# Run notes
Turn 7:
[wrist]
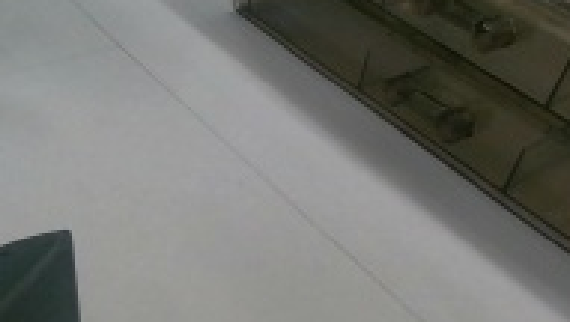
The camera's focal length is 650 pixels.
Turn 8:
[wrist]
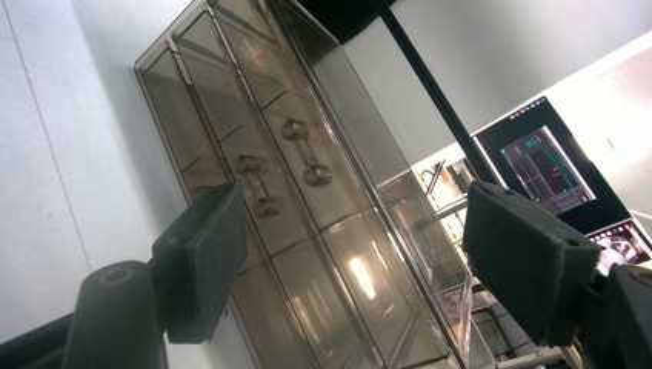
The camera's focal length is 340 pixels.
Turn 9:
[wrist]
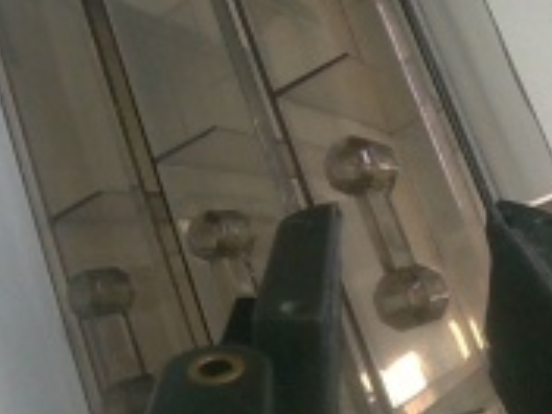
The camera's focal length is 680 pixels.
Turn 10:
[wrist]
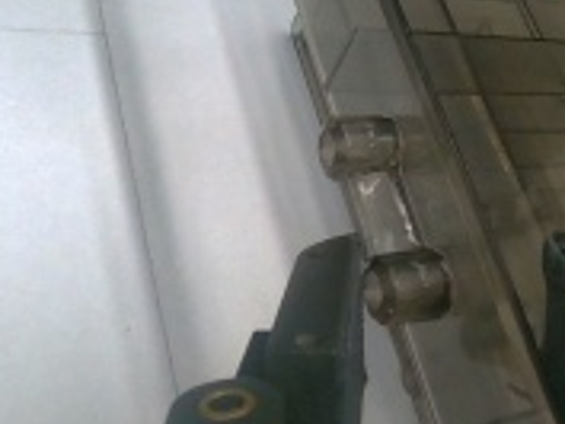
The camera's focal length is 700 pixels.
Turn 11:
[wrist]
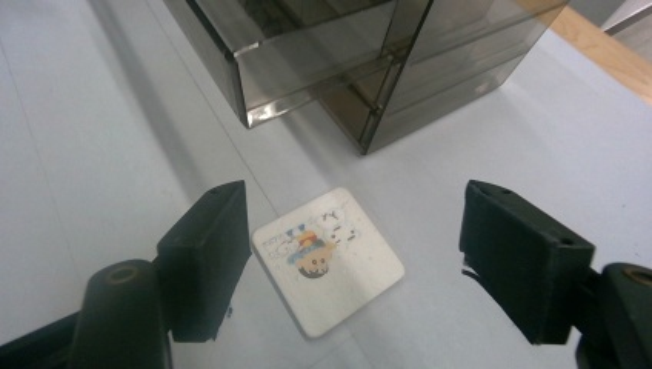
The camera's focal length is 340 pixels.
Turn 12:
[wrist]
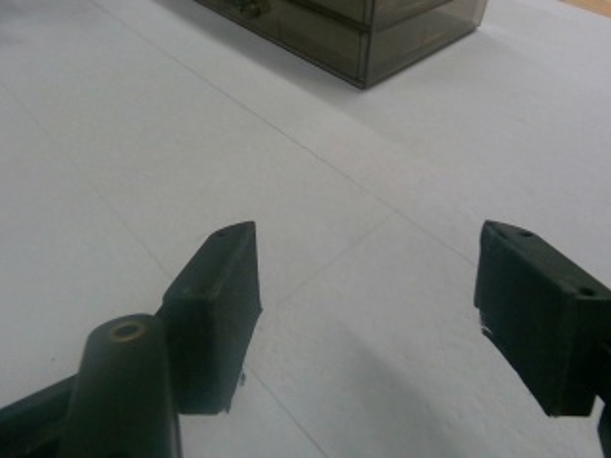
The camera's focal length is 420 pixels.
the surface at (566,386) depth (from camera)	2.7 inches
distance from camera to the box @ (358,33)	9.0 inches
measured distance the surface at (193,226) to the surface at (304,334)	2.8 inches
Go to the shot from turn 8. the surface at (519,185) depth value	64.4 inches
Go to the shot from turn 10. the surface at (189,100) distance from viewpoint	8.5 inches
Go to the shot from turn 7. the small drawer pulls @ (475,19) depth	8.3 inches
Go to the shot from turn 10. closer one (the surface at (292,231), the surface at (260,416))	the surface at (260,416)
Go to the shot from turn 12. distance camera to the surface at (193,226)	7.2 inches
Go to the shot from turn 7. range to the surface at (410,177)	9.0 inches
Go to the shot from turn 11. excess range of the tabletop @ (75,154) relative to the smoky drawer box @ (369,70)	1.6 inches
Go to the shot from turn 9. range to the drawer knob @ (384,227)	4.9 inches
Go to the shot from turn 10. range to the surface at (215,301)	7.4 inches
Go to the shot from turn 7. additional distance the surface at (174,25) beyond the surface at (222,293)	4.4 inches
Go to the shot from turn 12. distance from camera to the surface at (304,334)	5.9 inches
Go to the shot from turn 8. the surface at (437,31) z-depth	67.1 inches
